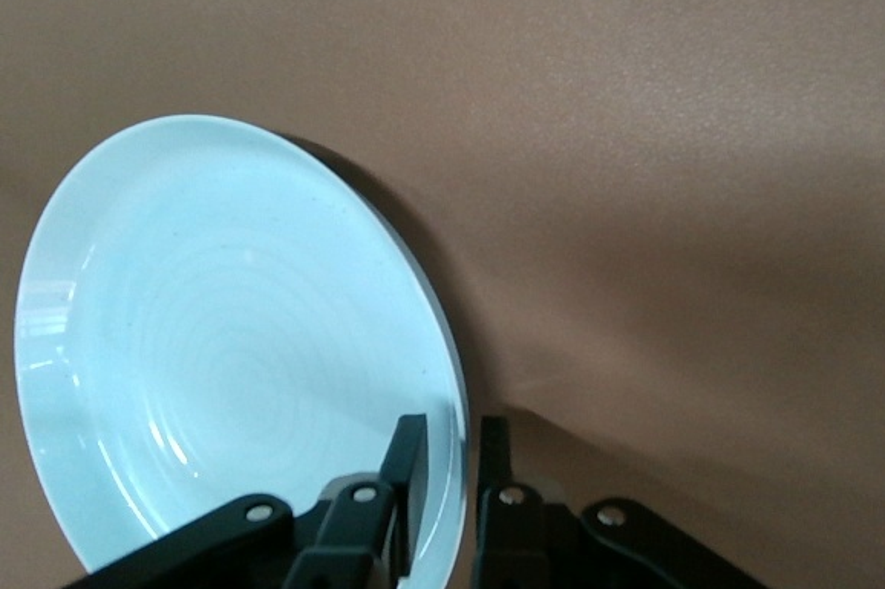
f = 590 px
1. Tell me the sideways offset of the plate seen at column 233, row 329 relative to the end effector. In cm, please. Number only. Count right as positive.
-7.5
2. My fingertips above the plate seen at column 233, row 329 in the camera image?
No.
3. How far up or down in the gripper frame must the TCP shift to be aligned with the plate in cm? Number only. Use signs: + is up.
+2.6
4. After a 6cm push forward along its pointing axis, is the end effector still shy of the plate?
No.
